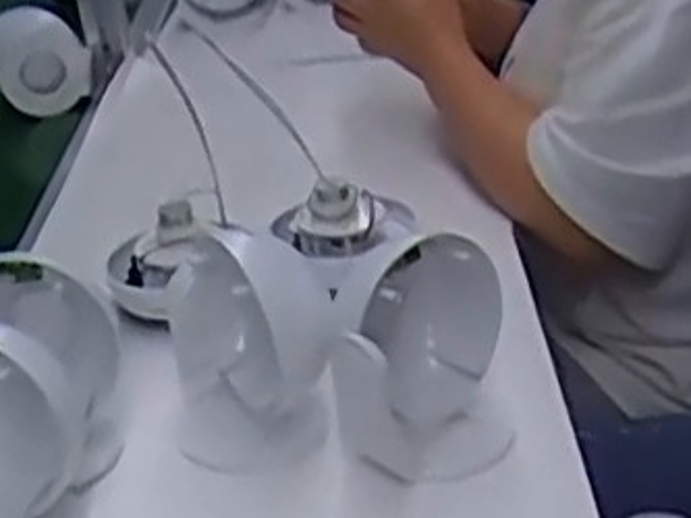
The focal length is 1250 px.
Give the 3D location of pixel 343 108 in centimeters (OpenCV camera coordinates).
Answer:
(-0.2, -14.5, 122.0)

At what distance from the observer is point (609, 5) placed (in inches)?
33.37

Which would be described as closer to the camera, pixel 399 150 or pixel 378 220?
pixel 378 220

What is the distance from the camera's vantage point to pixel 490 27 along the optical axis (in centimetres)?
113.4

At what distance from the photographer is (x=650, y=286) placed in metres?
0.956

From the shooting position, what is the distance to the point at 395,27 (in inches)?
41.67

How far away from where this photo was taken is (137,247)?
88.6 cm

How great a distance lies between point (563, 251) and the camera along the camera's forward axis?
0.979 meters

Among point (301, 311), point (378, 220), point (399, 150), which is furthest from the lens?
point (399, 150)

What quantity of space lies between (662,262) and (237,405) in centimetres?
36.3

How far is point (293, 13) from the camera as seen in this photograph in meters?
1.464

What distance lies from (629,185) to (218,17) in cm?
69.6

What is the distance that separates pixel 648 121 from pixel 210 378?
13.30 inches

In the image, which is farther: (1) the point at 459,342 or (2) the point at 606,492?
(2) the point at 606,492

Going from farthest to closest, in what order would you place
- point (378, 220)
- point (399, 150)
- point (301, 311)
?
point (399, 150), point (378, 220), point (301, 311)

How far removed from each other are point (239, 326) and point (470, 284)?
149mm

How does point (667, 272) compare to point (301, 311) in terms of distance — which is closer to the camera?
point (301, 311)

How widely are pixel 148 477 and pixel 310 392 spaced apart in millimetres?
107

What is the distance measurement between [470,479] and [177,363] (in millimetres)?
200

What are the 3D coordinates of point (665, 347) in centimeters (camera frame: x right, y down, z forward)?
(25.7, 7.1, 99.7)

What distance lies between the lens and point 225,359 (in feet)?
2.508

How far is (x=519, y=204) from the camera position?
1058mm

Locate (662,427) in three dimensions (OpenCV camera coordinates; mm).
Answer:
(253, 135, 989)
